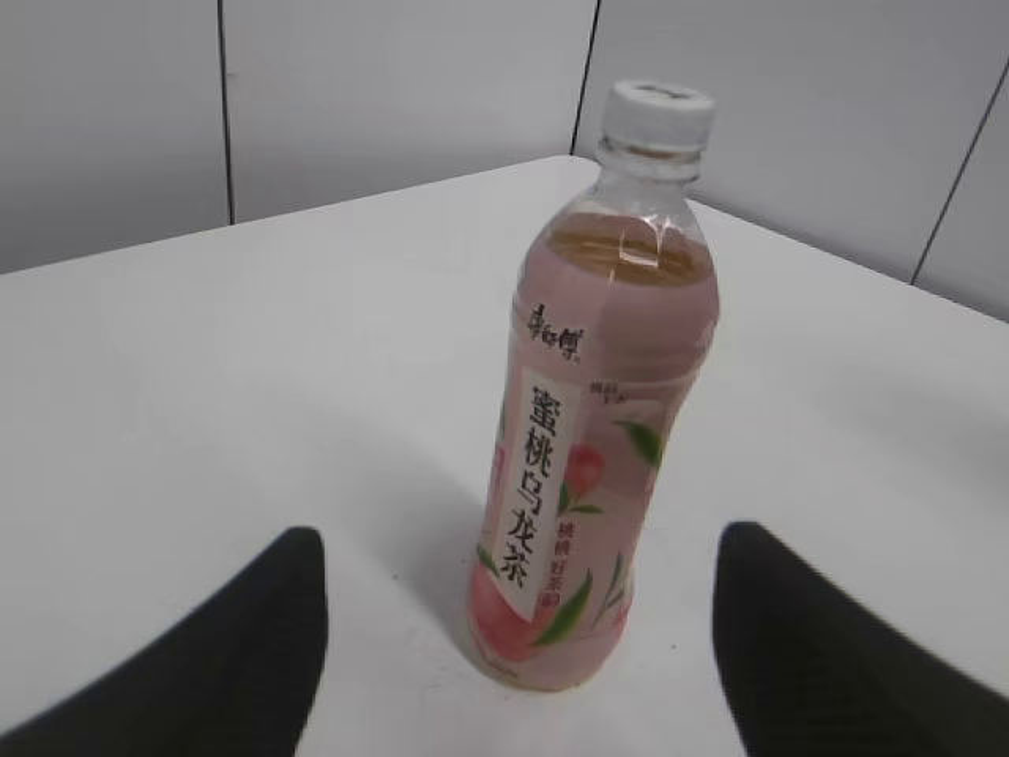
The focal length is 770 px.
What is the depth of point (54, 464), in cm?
33.7
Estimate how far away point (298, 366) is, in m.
0.427
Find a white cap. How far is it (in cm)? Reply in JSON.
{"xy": [656, 117], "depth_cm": 20.2}
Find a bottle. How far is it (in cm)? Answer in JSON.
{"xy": [615, 306], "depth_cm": 21.3}
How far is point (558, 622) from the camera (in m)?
0.264
